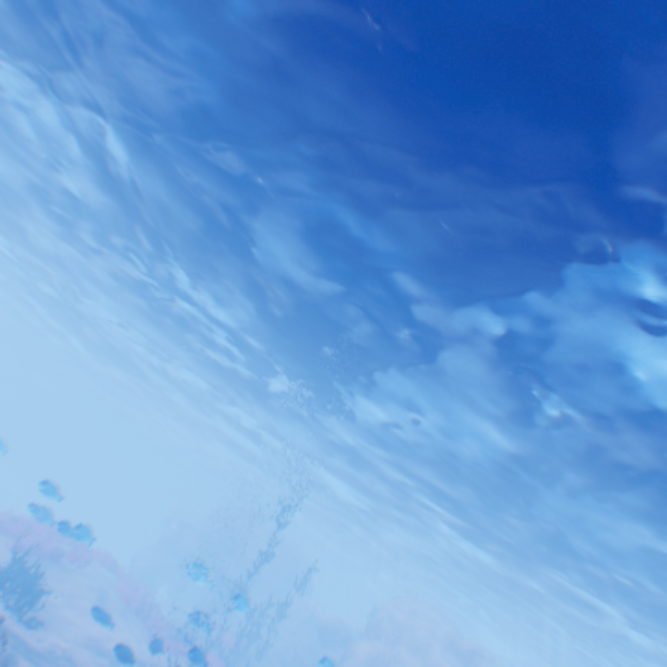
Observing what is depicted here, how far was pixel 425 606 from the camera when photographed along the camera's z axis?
121 ft

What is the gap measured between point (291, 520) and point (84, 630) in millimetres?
48869

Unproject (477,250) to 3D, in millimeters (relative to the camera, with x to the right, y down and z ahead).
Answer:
(2853, -1704, 11766)

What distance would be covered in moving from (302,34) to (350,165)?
9.31 ft

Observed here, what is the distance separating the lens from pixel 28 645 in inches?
621

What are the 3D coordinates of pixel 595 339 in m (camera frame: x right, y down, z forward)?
(5.26, 0.05, 12.13)

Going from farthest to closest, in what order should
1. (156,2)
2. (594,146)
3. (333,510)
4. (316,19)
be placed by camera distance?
1. (333,510)
2. (156,2)
3. (316,19)
4. (594,146)

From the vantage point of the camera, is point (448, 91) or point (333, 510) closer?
point (448, 91)

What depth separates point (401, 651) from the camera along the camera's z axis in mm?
30747

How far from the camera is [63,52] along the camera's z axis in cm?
1382

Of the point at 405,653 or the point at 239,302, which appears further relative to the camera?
the point at 405,653

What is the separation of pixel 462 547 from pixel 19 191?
2822cm

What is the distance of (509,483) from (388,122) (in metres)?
15.2

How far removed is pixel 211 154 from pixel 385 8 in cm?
689

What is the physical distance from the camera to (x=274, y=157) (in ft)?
42.0

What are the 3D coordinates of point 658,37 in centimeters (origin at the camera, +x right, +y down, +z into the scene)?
(381, -349, 680)

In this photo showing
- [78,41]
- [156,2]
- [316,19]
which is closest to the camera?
[316,19]

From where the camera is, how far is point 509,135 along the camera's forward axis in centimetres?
906

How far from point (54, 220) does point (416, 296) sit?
1854cm

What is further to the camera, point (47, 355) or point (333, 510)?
point (47, 355)

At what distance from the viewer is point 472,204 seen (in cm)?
1075

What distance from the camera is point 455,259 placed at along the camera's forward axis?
40.7ft

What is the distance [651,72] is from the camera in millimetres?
7176
